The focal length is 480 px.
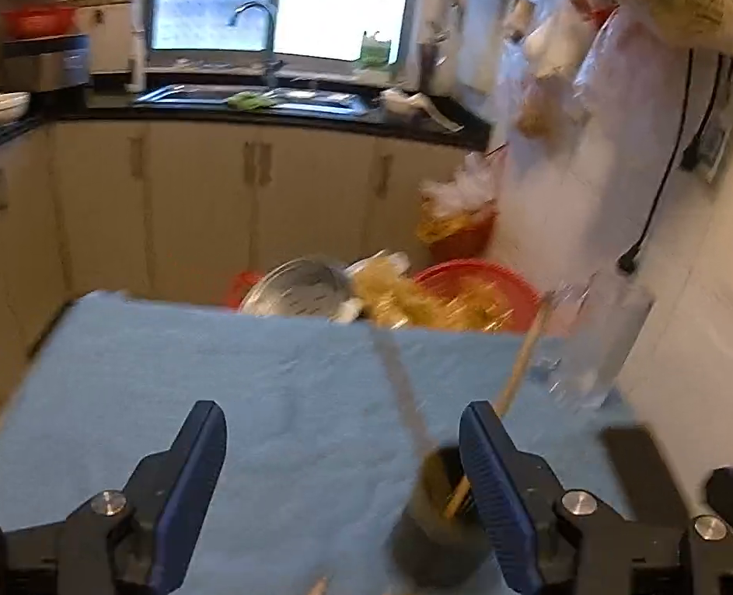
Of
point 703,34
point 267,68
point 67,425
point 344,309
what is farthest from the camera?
point 267,68

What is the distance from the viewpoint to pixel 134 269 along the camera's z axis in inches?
61.22

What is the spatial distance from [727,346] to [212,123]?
1.374m

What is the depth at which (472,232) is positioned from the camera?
131.7 centimetres

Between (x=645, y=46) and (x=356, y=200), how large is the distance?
3.391 feet

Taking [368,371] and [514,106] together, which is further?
[514,106]

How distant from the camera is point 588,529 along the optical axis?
0.225ft

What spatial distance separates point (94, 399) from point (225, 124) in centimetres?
111.6

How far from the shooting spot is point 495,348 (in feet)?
1.968

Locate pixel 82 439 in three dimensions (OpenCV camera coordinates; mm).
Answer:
(-254, 130, 363)

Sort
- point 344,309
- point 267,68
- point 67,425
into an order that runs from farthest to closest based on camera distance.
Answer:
1. point 267,68
2. point 344,309
3. point 67,425

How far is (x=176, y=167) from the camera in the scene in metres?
1.371

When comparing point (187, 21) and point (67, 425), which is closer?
point (67, 425)

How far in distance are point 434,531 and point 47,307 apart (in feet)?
5.306

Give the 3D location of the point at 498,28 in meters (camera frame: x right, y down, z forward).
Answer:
(0.425, -0.837, 1.283)

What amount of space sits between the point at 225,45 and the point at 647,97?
5.683ft

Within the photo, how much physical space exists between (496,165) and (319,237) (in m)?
0.609

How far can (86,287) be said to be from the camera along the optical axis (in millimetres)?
1584

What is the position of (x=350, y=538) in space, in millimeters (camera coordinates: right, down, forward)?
(-10, 191, 344)

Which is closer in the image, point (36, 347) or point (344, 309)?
point (344, 309)

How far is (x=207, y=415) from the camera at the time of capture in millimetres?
101

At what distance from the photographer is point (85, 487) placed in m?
0.323

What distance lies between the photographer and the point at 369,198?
148.3 cm
